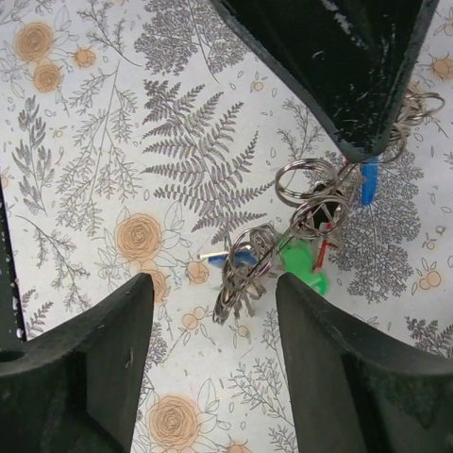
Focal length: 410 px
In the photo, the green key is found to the right of the gripper.
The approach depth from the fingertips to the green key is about 0.104 m.
